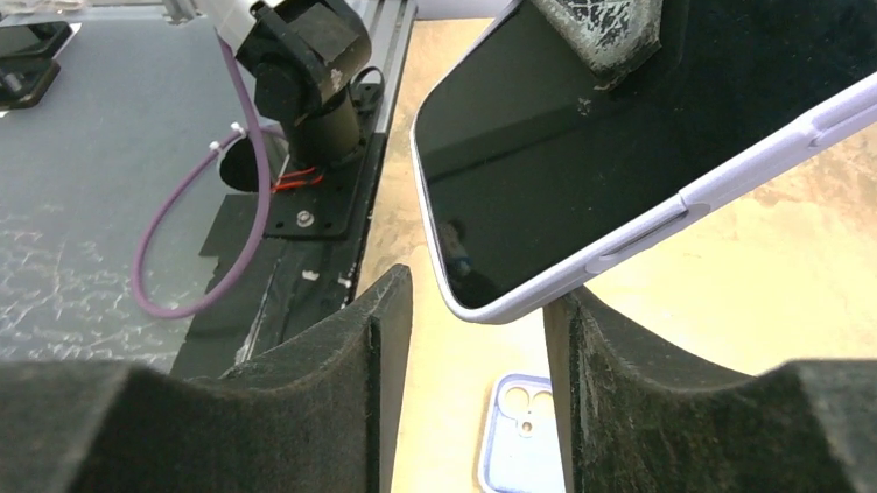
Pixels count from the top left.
**What distance is the phone at column 570, row 171 from the camera at? In centimeters, please. Answer in a sentence.**
The distance from the camera to the phone at column 570, row 171 is 10.6 cm.

**how far left-right is the phone at column 570, row 171 relative to the hand
In centimeters, please. Answer in a sentence.**
The TCP must translate sideways to align with the phone at column 570, row 171, by 2.0 cm to the right.

